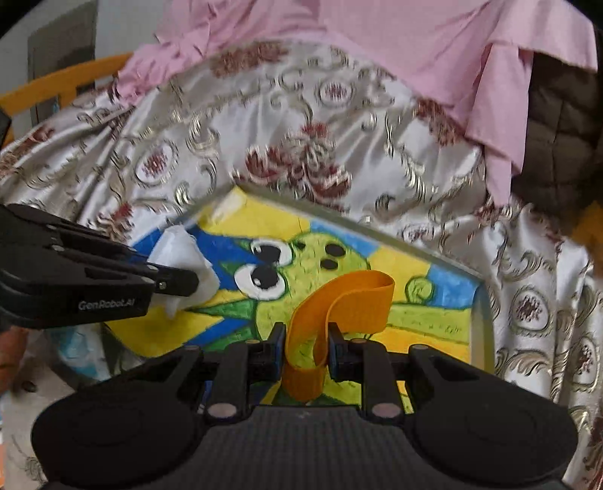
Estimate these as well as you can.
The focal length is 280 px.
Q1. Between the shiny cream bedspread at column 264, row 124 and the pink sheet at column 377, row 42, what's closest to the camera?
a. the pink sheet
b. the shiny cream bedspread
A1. b.

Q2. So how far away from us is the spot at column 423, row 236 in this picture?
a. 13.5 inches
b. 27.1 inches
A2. a.

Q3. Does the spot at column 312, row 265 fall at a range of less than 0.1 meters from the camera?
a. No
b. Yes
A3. a.

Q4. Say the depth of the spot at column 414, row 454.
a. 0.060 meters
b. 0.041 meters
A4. b.

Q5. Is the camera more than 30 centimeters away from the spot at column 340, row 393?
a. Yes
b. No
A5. b.

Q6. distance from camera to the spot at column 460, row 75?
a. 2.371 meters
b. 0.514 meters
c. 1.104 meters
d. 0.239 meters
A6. b.

